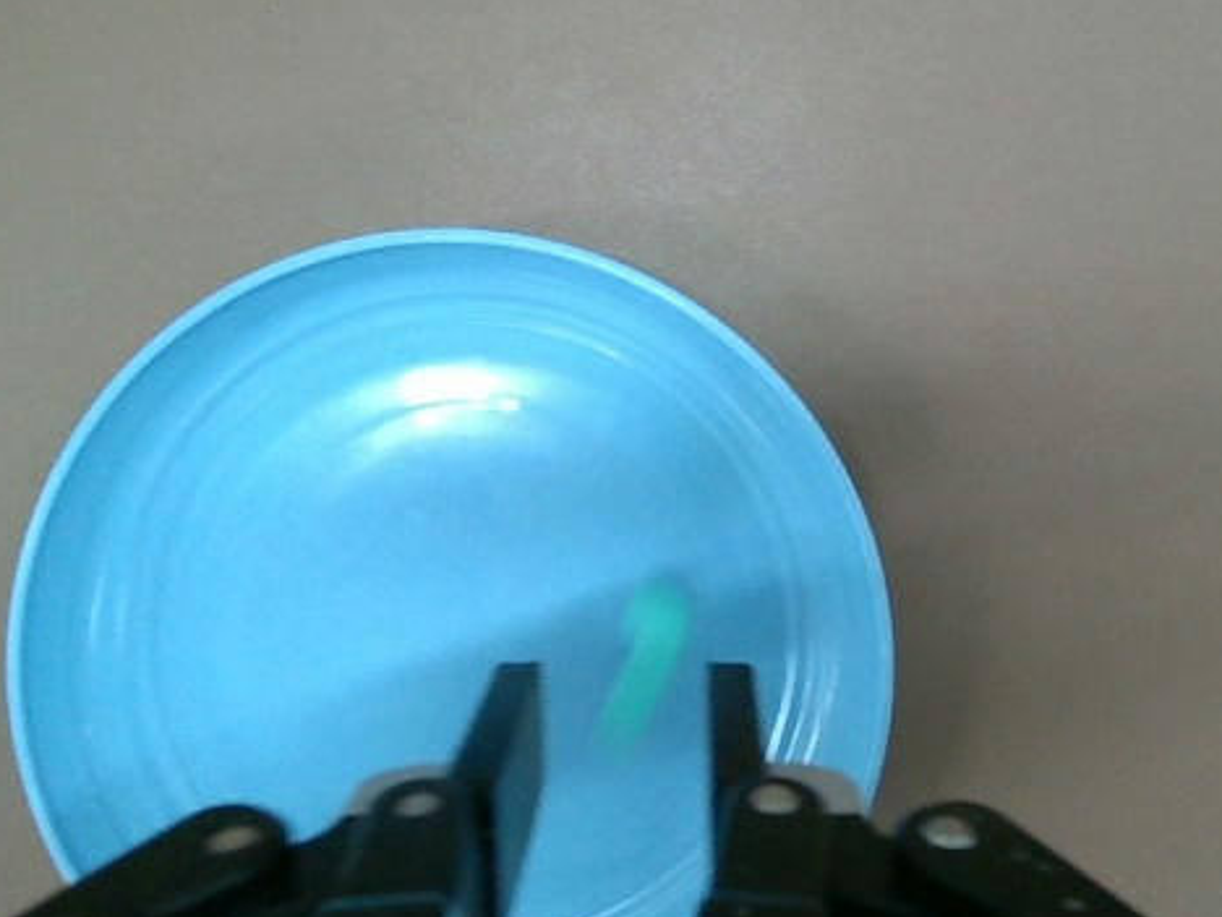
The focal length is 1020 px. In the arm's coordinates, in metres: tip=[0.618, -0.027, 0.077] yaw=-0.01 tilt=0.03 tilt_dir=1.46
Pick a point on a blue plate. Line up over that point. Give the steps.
Blue plate: pixel (312, 484)
Spot straight below the gripper: (641, 572)
Gap right in the picture ≈ -0.078 m
Gap up in the picture ≈ 0.023 m
Picture right, in the arm's axes = (cos(yaw), sin(yaw)) = (cos(-0.01), sin(-0.01)) = (1.000, -0.010)
Picture up, in the arm's axes = (-sin(yaw), cos(yaw)) = (0.010, 1.000)
Move = gap right · picture right + gap up · picture up = -0.078 · (1.000, -0.010) + 0.023 · (0.010, 1.000) = (-0.078, 0.024) m
Goal = tip + move = (0.618, -0.027) + (-0.078, 0.024) = (0.540, -0.003) m
Distance to move = √((-0.078)² + 0.024²) = 0.082 m
Lined up to begin with (within 0.02 m)? 0.082 ≥ 0.02, so no
